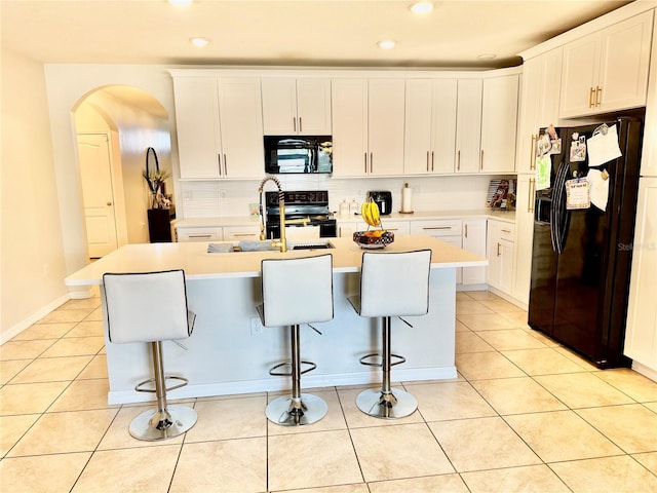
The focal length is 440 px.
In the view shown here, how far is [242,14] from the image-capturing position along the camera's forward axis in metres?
3.17

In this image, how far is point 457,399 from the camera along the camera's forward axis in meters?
2.71

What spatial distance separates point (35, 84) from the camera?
14.4ft

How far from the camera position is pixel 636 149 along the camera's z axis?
2.79 m

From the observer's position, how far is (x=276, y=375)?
267cm

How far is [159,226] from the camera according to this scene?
7.69 meters

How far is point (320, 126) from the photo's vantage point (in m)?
4.69

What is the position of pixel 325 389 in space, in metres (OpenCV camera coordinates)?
(-0.02, 0.93, 2.85)

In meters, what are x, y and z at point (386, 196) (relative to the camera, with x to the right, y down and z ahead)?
(0.67, -0.58, 5.08)

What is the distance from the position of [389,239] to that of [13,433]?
2436 mm

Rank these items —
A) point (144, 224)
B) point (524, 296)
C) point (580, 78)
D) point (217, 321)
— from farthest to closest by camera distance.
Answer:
point (144, 224) > point (524, 296) > point (580, 78) > point (217, 321)

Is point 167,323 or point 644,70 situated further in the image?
point 644,70

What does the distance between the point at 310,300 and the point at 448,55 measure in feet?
11.1

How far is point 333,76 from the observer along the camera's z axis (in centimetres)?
463

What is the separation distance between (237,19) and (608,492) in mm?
3598

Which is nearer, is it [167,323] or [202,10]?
[167,323]

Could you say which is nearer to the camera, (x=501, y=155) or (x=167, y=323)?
(x=167, y=323)

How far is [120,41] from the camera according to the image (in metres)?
3.78

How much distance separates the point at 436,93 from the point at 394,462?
3.91 meters

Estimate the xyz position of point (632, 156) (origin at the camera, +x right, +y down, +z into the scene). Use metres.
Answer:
(1.94, -0.57, 2.79)

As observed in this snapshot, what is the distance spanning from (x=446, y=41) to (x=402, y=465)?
351 centimetres

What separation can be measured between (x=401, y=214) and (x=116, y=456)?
3.75 meters

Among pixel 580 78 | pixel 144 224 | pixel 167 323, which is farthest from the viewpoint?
pixel 144 224
